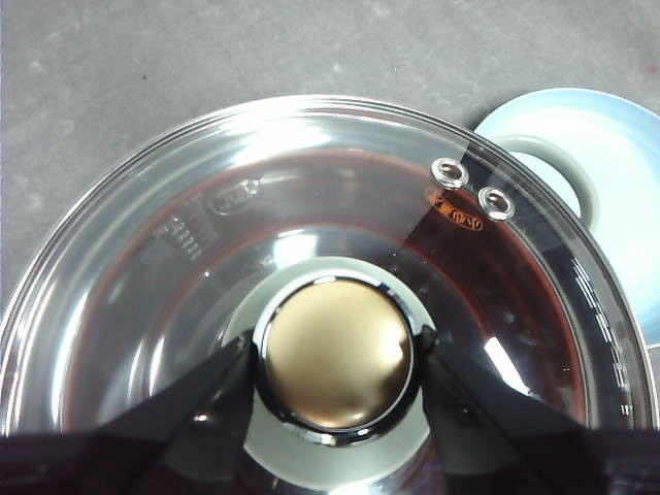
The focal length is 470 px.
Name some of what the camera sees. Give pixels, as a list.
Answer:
- lid [308,237]

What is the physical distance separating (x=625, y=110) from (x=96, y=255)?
38.8cm

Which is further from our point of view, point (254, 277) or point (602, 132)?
point (602, 132)

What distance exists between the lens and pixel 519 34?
0.41 metres

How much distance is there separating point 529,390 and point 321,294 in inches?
4.25

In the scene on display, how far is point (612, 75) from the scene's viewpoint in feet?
1.31

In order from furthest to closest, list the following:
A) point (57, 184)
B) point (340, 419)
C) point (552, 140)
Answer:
1. point (552, 140)
2. point (57, 184)
3. point (340, 419)

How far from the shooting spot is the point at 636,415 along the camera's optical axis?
0.17 meters

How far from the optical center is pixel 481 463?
87 mm

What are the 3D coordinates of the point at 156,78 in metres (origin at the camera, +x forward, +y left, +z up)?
(0.382, 0.147, 0.138)

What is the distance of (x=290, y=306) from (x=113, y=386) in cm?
10.9

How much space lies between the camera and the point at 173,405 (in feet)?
0.29

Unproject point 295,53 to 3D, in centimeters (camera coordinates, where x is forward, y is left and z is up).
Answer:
(39.8, 3.6, 16.5)

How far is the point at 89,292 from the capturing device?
0.597 feet

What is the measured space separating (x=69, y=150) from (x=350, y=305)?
32.9 cm

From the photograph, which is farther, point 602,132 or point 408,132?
point 602,132

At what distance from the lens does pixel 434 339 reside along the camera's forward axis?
119 mm

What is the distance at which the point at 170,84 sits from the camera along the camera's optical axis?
38.1cm
